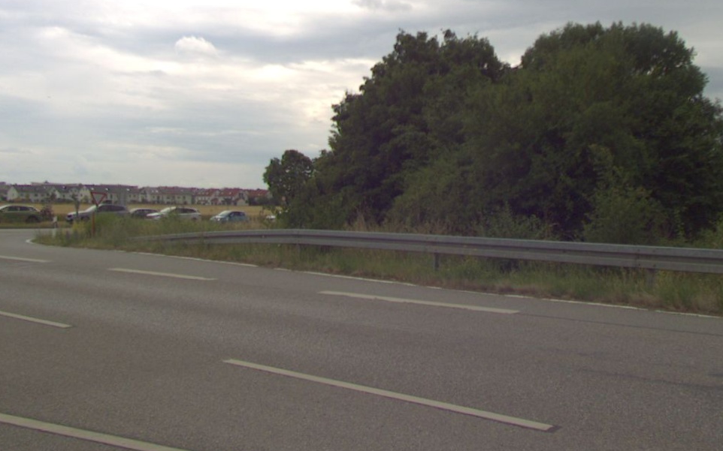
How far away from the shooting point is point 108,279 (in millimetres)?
13810

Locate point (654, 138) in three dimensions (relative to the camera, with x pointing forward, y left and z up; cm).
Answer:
(2345, -917, 268)

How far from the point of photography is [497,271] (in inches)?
497

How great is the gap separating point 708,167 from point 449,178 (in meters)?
8.89

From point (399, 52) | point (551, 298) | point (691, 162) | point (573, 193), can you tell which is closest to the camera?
point (551, 298)

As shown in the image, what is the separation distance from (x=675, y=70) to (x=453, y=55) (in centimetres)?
925

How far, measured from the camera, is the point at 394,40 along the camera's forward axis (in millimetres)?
35227

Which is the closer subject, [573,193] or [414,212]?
[573,193]

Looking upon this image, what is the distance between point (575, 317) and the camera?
29.6 feet

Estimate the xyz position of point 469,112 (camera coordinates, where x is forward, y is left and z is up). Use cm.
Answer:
(2286, -330, 336)

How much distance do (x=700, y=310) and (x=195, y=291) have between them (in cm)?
728

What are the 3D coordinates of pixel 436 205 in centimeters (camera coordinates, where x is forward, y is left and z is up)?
(1932, -193, 53)

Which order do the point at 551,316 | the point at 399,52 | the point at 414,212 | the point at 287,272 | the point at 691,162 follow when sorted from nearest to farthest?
the point at 551,316
the point at 287,272
the point at 414,212
the point at 691,162
the point at 399,52

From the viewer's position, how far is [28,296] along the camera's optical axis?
11632 mm

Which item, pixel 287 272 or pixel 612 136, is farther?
pixel 612 136

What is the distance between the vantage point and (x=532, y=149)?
18.3m

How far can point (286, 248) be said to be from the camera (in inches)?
653

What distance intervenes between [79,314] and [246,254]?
7.75 m

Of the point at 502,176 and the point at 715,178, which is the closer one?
the point at 502,176

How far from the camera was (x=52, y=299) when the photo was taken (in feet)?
37.1

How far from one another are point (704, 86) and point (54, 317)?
27.3 meters

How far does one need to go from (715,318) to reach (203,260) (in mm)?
12260

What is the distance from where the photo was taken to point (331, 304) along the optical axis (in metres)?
10.3
